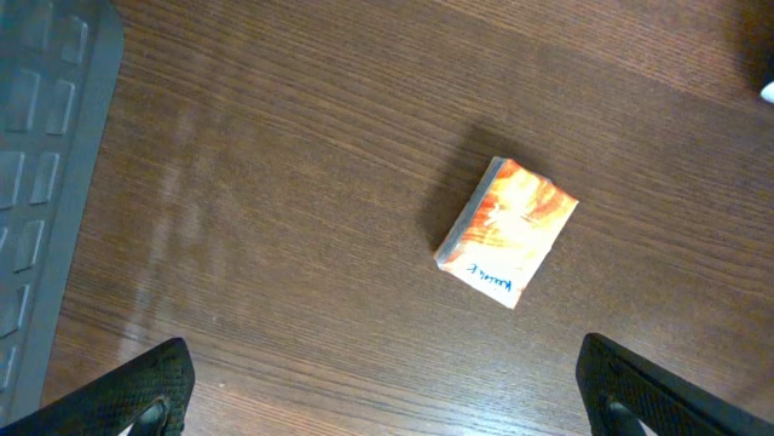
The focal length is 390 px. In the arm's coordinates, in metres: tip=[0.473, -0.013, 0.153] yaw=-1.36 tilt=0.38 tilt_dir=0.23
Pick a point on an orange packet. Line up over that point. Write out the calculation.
Orange packet: at (496, 247)
Spot straight below the gripper: (387, 252)
Error right in the picture ≈ 0.062 m
Error up in the picture ≈ 0.008 m
Picture right, in the arm's axes = (cos(yaw), sin(yaw)) = (cos(-1.36), sin(-1.36)) = (0.209, -0.978)
Picture up, in the arm's axes = (-sin(yaw), cos(yaw)) = (0.978, 0.209)
Move = error right · picture right + error up · picture up = 0.062 · (0.209, -0.978) + 0.008 · (0.978, 0.209) = (0.021, -0.059) m
Goal = tip + move = (0.473, -0.013) + (0.021, -0.059) = (0.494, -0.072) m
Distance to move = √(0.021² + (-0.059)²) = 0.063 m
Lined up before the move (within 0.02 m)? 0.063 ≥ 0.02, so no
